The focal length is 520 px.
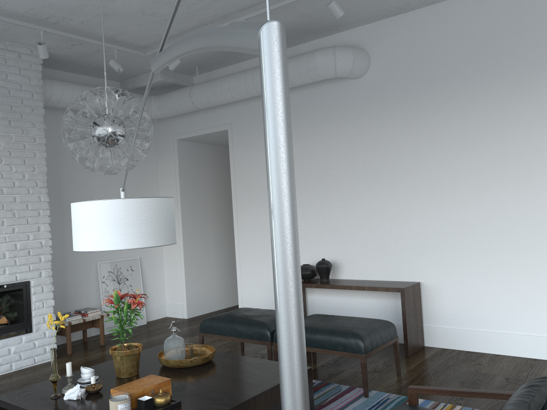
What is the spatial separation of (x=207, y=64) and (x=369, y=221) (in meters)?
2.77

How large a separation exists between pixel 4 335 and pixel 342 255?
346 centimetres

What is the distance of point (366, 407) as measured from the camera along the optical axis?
11.6 ft

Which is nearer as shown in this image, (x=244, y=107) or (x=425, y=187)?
(x=425, y=187)

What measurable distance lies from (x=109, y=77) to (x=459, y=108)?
4.28 metres

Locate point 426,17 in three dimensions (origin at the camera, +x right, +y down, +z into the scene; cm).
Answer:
(145, -178, 490)

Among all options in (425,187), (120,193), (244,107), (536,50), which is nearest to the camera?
(120,193)

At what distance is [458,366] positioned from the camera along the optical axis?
170 inches

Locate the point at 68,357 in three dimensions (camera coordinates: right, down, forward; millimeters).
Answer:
(-2132, 1583, 5355)

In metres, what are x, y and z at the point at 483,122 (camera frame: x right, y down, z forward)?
(1.86, -0.73, 4.62)

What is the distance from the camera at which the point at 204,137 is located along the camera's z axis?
6.99 meters

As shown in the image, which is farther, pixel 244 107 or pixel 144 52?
pixel 244 107

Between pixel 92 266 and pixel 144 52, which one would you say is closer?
pixel 144 52

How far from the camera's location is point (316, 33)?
5438mm

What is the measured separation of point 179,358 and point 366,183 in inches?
109

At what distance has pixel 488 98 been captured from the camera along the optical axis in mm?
4581

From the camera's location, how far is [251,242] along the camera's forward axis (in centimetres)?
627

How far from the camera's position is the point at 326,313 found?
5.66 m

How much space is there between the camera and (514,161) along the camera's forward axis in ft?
14.7

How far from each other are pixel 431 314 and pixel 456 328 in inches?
9.8

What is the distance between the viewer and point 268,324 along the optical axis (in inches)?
169

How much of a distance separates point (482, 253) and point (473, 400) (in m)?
1.49

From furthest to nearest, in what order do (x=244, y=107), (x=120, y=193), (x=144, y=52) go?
(x=244, y=107), (x=144, y=52), (x=120, y=193)
